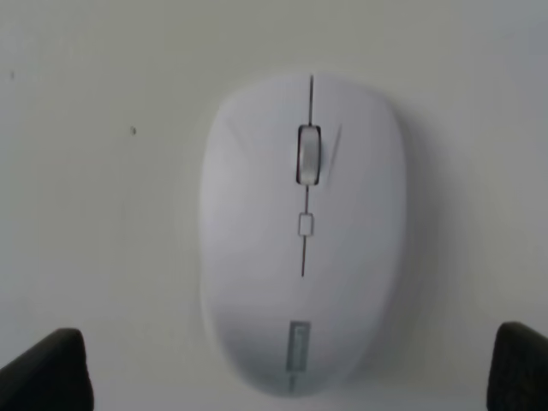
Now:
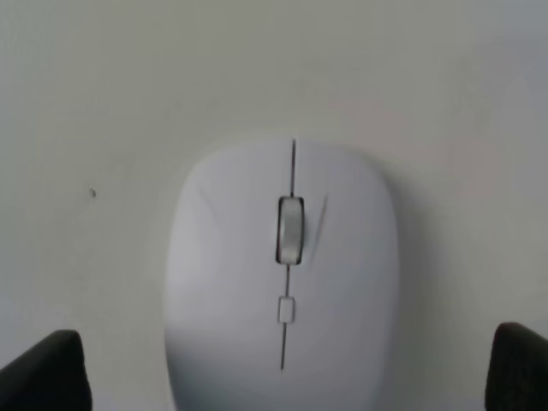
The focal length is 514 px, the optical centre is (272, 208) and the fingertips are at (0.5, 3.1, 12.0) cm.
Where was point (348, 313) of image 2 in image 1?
[361, 229]
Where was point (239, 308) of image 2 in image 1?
[263, 223]
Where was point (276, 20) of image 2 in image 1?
out of view
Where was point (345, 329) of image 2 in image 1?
[358, 243]
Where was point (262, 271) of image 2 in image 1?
[283, 190]
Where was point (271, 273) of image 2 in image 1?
[291, 193]
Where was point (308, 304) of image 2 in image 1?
[325, 220]
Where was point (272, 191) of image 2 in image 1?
[292, 121]
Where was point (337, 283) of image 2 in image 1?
[351, 202]
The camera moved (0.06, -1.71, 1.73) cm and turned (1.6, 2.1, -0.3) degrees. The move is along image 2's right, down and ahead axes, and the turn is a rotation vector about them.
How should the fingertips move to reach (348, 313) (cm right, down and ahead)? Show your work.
In image 1: (361, 229)
Lens distortion: small
Corrected for the turn = (361, 229) rotated by (-1.6, -2.1, 0.3) degrees = (342, 244)
Disparity in y = 244 - 313 = -69 px
Pixels from centre = 244 - 208 = 36 px
Depth = (focal length · move down - pixels from centre · move ahead) / disparity = (514 · (-1.71) - 36 · 1.73) / (-69) = (-878.94 - 62.28) / (-69) = -941.22 / (-69) = 13.6 cm
Right of the camera = (x - centre x) · depth / focal length = (348 - 272) · 13.6 / 514 = 2.0 cm
Down from the camera = (y - centre y) · depth / focal length = (313 - 208) · 13.6 / 514 = 2.8 cm
Offset = (right, down, depth) - fingertips = (2.0, 2.8, 13.6) - (0.5, 3.1, 12.0) = (1.5, -0.3, 1.6) cm
Between the fingers? no
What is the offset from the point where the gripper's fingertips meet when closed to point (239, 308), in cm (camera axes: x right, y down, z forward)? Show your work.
In image 1: (263, 223)
Lens distortion: small
Corrected for the turn = (263, 223) rotated by (-1.6, -2.1, 0.3) degrees = (244, 237)
Disparity in y = 237 - 308 = -71 px
Pixels from centre = 237 - 208 = 29 px
Depth = (focal length · move down - pixels from centre · move ahead) / disparity = (514 · (-1.71) - 29 · 1.73) / (-71) = (-878.94 - 50.17) / (-71) = -929.11 / (-71) = 13.1 cm
Right of the camera = (x - centre x) · depth / focal length = (239 - 272) · 13.1 / 514 = -0.8 cm
Down from the camera = (y - centre y) · depth / focal length = (308 - 208) · 13.1 / 514 = 2.5 cm
Offset = (right, down, depth) - fingertips = (-0.8, 2.5, 13.1) - (0.5, 3.1, 12.0) = (-1.3, -0.6, 1.1) cm
Between the fingers? maybe
